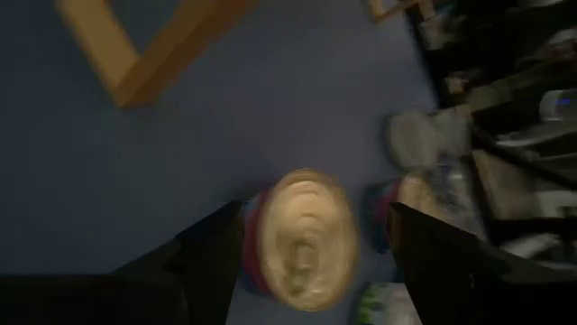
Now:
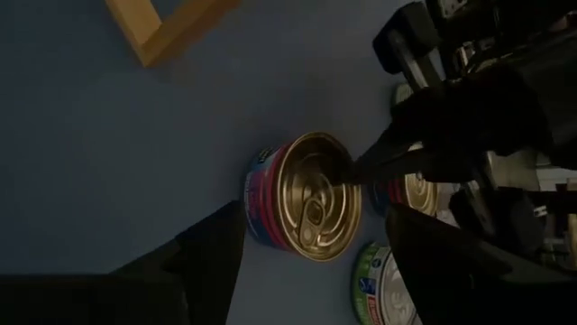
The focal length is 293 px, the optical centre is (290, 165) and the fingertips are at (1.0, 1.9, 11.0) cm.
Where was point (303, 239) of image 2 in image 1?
[293, 287]
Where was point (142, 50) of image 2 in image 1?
[118, 90]
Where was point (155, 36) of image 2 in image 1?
[131, 75]
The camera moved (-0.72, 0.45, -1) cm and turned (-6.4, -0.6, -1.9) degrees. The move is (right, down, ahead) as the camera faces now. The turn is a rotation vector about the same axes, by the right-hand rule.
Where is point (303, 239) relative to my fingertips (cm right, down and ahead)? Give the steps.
Match in image 1: (293, 287)
Lens distortion: small
With the camera's turn undone = (293, 287) rotated by (6.4, 0.6, 1.9) degrees = (293, 250)
Parallax in y = 250 − 239 = 11 px
Pixels from centre = 250 − 165 = 85 px
Depth = (focal length × move down − pixels from centre × move ahead) ÷ parallax = (293 × 0.45 − 85 × (-1)) ÷ 11 = (131.85 − (-85)) ÷ 11 = 216.85 ÷ 11 = 19.7 cm
Right of the camera = (x − centre x) × depth ÷ focal length = (303 − 290) × 19.7 ÷ 293 = 0.9 cm
Down from the camera = (y − centre y) × depth ÷ focal length = (239 − 165) × 19.7 ÷ 293 = 5.0 cm
From the fingertips = (right, down, depth) − fingertips = (0.9, 5.0, 19.7) − (1.0, 1.9, 11.0) = (-0.1, 3.1, 8.7) cm
Would the fingertips close on that exact spot? no
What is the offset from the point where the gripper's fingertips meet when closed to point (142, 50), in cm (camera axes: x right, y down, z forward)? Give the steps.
Match in image 1: (118, 90)
Lens distortion: small
With the camera's turn undone = (118, 90) rotated by (6.4, 0.6, 1.9) degrees = (119, 49)
Parallax in x = 119 − 142 = -23 px
Pixels from centre = 119 − 290 = -171 px
Depth = (focal length × move right − pixels from centre × move ahead) ÷ parallax = (293 × (-0.72) − (-171) × (-1)) ÷ (-23) = (-210.96 − 171) ÷ (-23) = -381.96 ÷ (-23) = 16.6 cm
Right of the camera = (x − centre x) × depth ÷ focal length = (142 − 290) × 16.6 ÷ 293 = -8.4 cm
Down from the camera = (y − centre y) × depth ÷ focal length = (50 − 165) × 16.6 ÷ 293 = -6.5 cm
From the fingertips = (right, down, depth) − fingertips = (-8.4, -6.5, 16.6) − (1.0, 1.9, 11.0) = (-9.4, -8.4, 5.6) cm
Would the fingertips close on that exact spot? no
